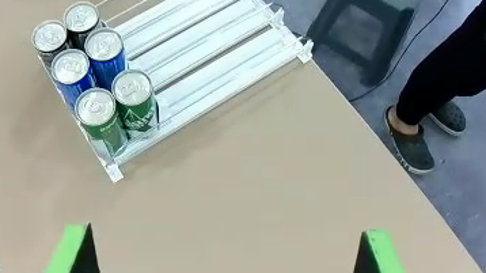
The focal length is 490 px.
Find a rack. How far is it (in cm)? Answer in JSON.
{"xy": [205, 44], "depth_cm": 80.0}
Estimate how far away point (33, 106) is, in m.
0.750
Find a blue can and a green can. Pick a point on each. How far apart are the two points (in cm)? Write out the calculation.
Blue can: at (105, 50), depth ≈ 63.2 cm
Green can: at (97, 112), depth ≈ 59.6 cm
Offset across the image ≈ 8.0 cm
Depth offset = 63.2 - 59.6 = 3.6 cm
Total distance = √(offset across the image² + depth offset²) = √(8.0² + 3.6²) = 8.8 cm
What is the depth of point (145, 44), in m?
0.796
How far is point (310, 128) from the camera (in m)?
0.747
